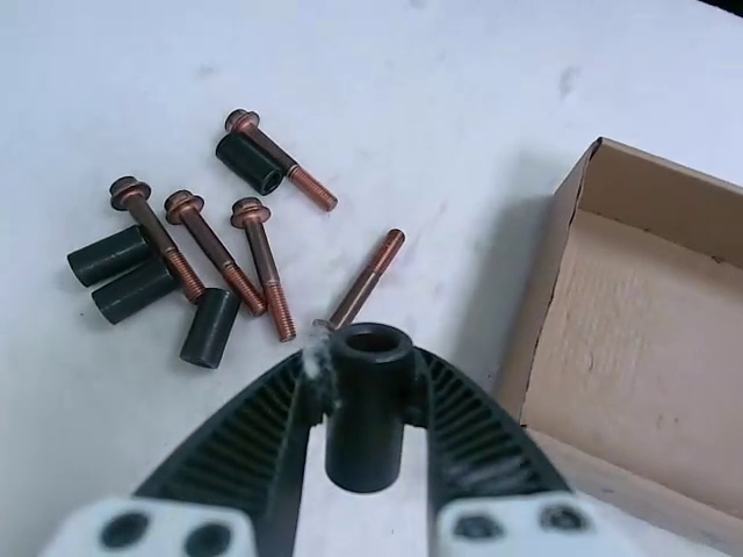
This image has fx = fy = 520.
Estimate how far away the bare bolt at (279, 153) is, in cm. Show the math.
Physical size ≈ 7.5 cm
Opposite edges: (231, 113), (337, 201)
Size in pixels = sqrt((337 - 231)^2 + (201 - 113)^2) = 138 px
Distance = focal length * physical size / size in pixels = 520 * 7.5 / 138 = 28.3 cm
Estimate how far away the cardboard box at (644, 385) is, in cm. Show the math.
Physical size ≈ 15.4 cm
Opposite edges: (609, 501), (709, 177)
Size in pixels = sqrt((709 - 609)^2 + (501 - 177)^2) = 339 px
Distance = focal length * physical size / size in pixels = 520 * 15.4 / 339 = 23.6 cm
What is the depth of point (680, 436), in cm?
24.8
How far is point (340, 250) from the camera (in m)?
0.273
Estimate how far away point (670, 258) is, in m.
0.287
